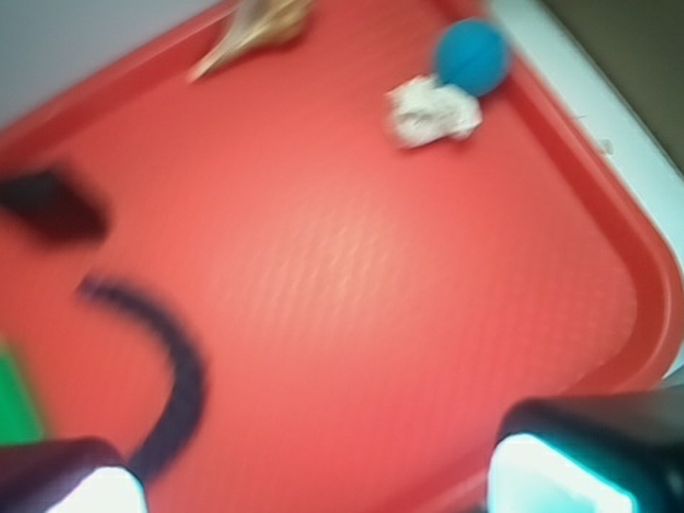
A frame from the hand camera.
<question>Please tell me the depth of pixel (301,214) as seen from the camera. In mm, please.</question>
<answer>261 mm</answer>
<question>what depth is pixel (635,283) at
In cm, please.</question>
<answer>24.4 cm</answer>
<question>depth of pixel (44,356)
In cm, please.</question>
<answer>24.6 cm</answer>
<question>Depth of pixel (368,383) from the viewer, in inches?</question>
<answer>9.4 in</answer>
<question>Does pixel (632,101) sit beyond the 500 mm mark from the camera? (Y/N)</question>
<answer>N</answer>
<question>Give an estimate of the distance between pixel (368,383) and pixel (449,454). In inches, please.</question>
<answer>2.0 in</answer>
